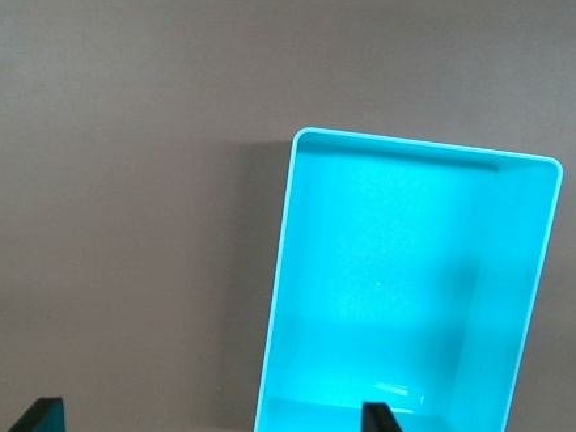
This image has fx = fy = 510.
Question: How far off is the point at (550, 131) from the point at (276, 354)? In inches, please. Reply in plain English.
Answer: They're about 15.2 inches apart.

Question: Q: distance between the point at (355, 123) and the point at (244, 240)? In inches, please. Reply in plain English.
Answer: Looks like 6.9 inches.

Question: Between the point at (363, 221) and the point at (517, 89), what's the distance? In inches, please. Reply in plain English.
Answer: Roughly 8.5 inches in a straight line.

